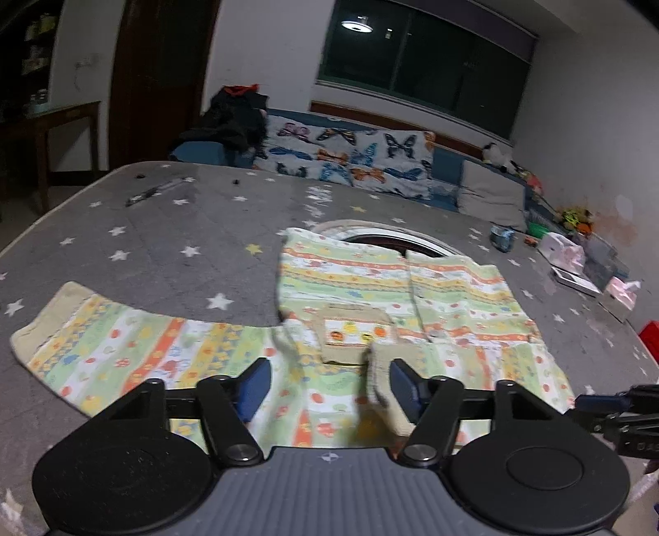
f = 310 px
shallower of the spot at <122, 264> and the spot at <539, 198>: the spot at <122, 264>
the spot at <204, 258> depth (from camera): 0.32 m
camera-to-spot at <474, 97> distance: 2.42 m
the spot at <486, 165> distance from lens: 2.08 m
